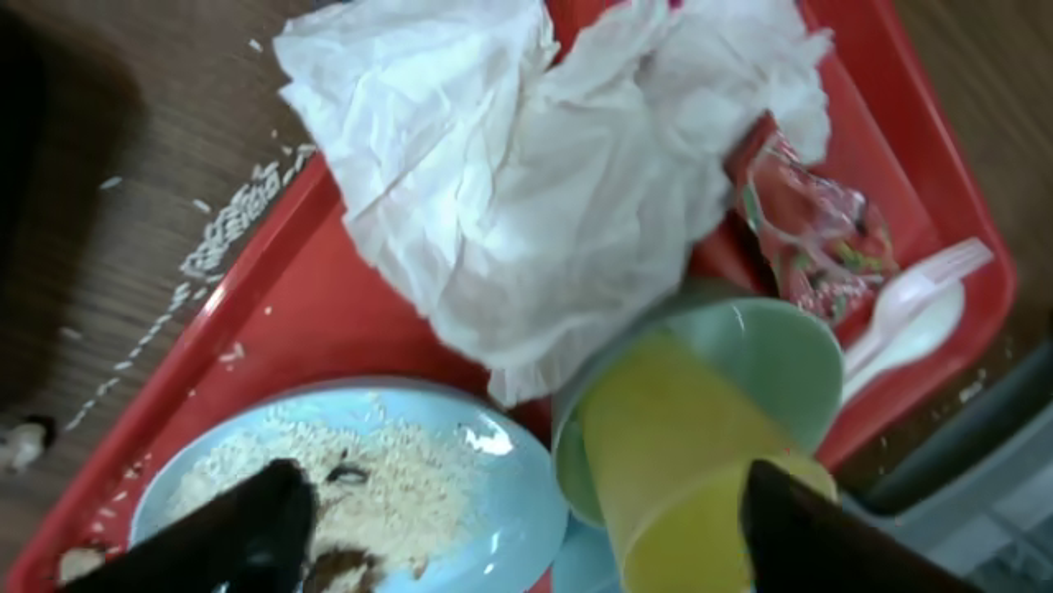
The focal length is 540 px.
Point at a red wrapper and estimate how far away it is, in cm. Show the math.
Pixel: (816, 231)
Opposite edges: (775, 279), (844, 187)
Apparent span = sqrt((844 - 775)**2 + (279 - 187)**2) = 115 px
Actual span ~ 4.5 cm
Distance = focal length * actual span / apparent span = 540 * 4.5 / 115 = 21.1 cm
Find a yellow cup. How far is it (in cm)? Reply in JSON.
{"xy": [691, 453], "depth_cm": 15.8}
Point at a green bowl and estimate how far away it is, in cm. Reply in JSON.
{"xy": [782, 356], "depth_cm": 21.9}
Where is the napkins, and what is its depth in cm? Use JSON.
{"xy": [527, 165], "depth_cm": 15.4}
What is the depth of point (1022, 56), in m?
0.209
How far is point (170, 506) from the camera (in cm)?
21.8
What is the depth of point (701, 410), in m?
0.169
